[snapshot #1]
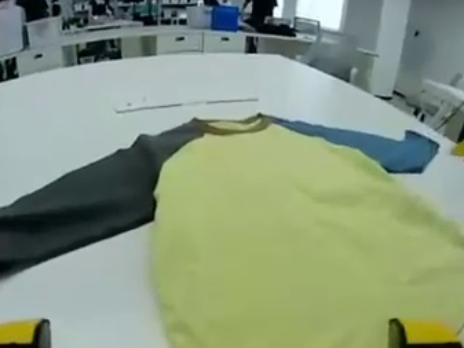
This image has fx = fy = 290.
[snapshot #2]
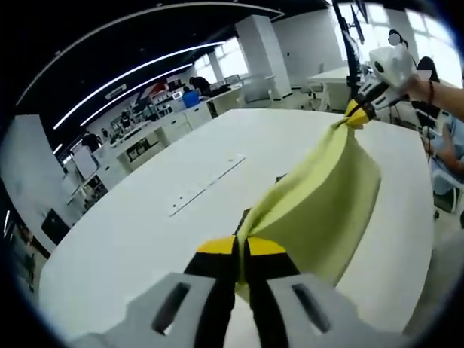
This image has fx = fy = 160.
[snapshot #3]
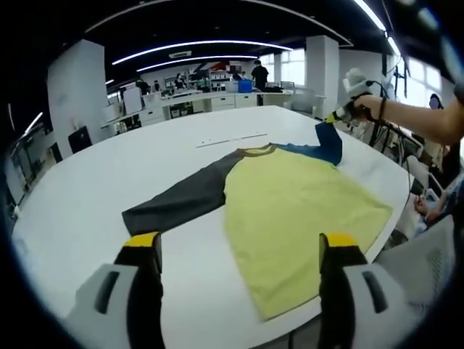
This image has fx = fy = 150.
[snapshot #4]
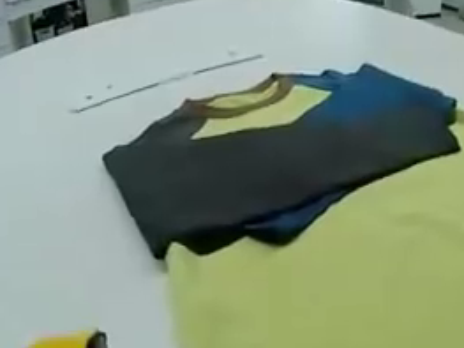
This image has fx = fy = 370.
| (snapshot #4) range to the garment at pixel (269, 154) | 0.321 m |
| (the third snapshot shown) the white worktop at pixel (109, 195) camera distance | 0.323 m |
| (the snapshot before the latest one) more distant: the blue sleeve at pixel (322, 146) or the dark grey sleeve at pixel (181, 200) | the blue sleeve |
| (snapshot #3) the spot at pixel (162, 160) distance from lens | 0.479 m |
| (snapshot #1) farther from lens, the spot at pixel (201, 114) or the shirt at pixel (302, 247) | the spot at pixel (201, 114) |
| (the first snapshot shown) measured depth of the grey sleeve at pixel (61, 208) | 0.251 m |
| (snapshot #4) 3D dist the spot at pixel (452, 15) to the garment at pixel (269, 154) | 4.997 m |
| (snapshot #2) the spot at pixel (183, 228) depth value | 0.354 m |
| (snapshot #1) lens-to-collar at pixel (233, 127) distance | 0.446 m |
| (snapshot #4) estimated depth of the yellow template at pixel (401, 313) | 0.187 m |
